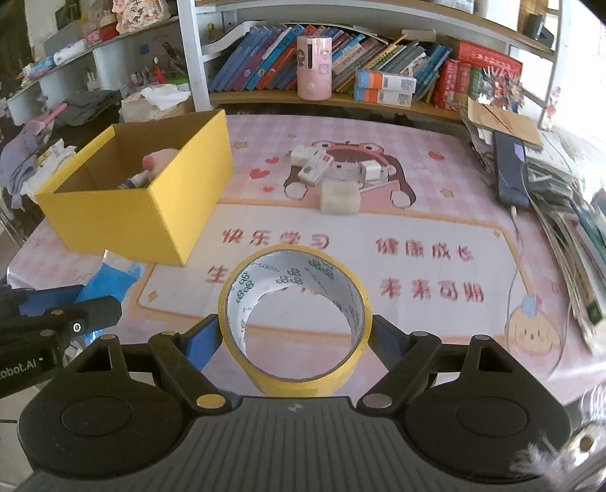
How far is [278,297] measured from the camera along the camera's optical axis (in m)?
0.301

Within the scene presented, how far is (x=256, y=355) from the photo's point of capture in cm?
25.7

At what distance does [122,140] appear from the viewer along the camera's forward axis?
42.9cm

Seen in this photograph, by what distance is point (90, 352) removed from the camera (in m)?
0.067

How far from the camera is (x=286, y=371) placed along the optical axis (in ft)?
0.811

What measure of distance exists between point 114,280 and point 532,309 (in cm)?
44.5

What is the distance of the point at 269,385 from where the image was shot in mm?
110

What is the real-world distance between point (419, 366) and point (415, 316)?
23.0 cm

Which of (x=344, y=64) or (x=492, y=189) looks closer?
(x=492, y=189)

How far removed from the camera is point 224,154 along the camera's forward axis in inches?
16.36

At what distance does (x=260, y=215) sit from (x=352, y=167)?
19.7 cm

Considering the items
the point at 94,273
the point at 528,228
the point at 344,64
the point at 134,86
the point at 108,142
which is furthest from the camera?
the point at 134,86

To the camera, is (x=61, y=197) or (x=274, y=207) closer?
(x=61, y=197)

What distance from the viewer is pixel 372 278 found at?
12.31 inches

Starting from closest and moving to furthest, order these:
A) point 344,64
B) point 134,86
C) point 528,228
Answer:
point 528,228
point 344,64
point 134,86

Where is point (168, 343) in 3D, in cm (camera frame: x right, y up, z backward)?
(-4.2, -3.0, -8.4)

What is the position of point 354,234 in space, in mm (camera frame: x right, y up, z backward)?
(78, 23, -360)

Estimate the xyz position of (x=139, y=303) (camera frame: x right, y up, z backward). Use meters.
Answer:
(-0.183, -0.061, -0.296)

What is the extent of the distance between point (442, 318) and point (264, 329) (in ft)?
0.628

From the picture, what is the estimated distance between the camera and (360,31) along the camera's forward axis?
20.58 inches

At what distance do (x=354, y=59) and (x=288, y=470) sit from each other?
78.4cm

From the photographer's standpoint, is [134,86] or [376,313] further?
[134,86]

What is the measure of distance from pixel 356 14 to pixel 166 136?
2.174 ft
